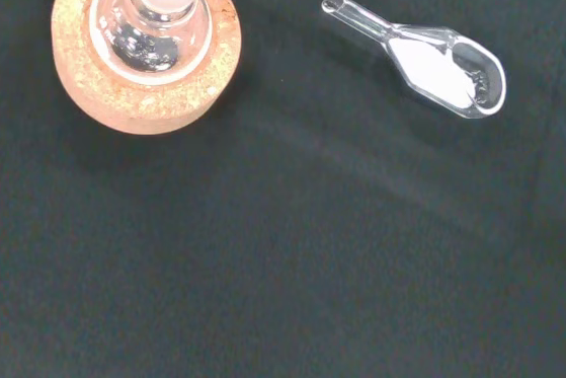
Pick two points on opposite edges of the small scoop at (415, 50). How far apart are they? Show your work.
Actual size ~ 10.8 cm
Endpoints: (323, 1), (505, 99)
Size in the image = sqrt((505 - 323)**2 + (99 - 1)**2) = 207 px
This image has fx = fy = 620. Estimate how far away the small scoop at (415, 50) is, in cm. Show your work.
Distance from the camera = focal length * actual size / size in the image = 620 * 10.8 / 207 = 32.3 cm
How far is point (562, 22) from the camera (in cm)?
37.4
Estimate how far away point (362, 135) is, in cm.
31.5
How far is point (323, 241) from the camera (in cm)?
29.5
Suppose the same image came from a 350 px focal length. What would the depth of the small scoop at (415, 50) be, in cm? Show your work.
Distance from the camera = focal length * actual size / size in the image = 350 * 10.8 / 207 = 18.3 cm
